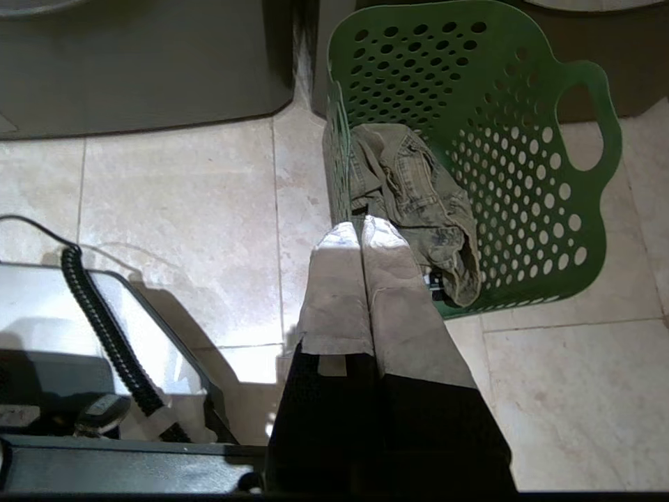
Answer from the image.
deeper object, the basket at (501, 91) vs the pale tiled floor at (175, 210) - the pale tiled floor
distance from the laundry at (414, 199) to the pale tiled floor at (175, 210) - 420 mm
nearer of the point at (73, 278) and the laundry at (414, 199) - the point at (73, 278)
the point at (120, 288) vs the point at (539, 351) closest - the point at (120, 288)
